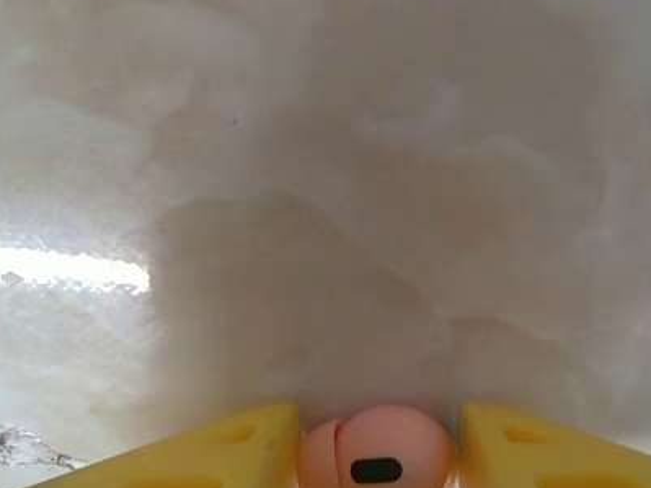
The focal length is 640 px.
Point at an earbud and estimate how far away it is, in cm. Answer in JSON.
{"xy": [379, 467], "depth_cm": 8.3}
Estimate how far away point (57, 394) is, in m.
0.088
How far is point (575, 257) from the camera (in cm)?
8.5
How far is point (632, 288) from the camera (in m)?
0.087
